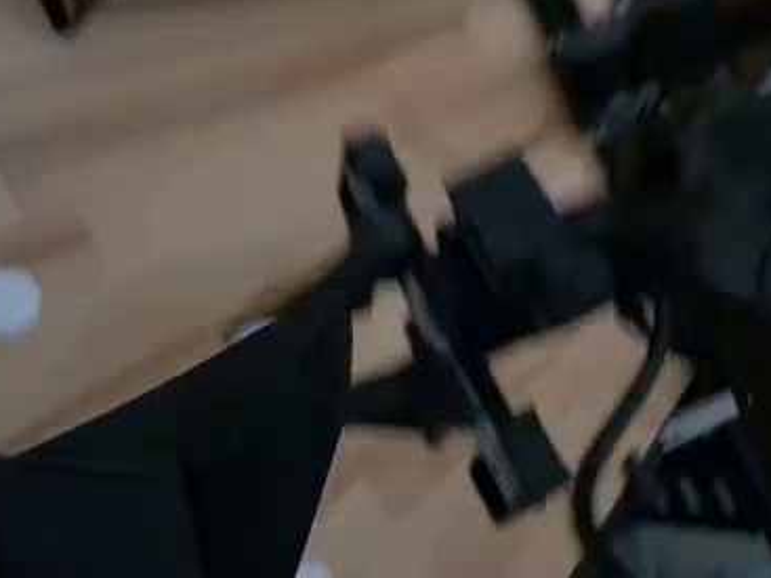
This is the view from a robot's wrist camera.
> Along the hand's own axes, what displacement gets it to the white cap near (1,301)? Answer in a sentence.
You'd move 8.4 in left, 3.1 in down and 6.1 in forward.
